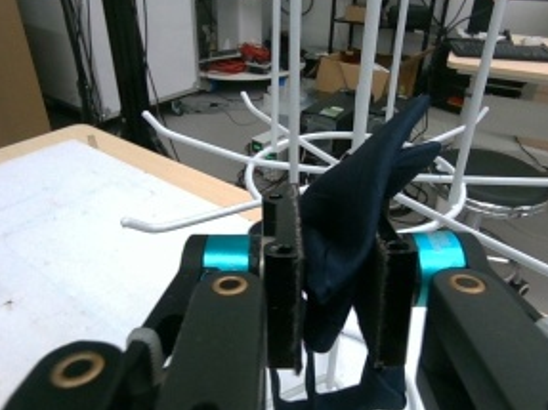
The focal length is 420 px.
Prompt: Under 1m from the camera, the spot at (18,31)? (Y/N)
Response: N

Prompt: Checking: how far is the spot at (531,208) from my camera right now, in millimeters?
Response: 989mm

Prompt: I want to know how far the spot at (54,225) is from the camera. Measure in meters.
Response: 0.498m

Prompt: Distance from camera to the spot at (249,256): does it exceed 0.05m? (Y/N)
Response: Y

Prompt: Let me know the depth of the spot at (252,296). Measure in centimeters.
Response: 6.5cm

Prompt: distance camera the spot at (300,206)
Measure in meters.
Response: 0.110m

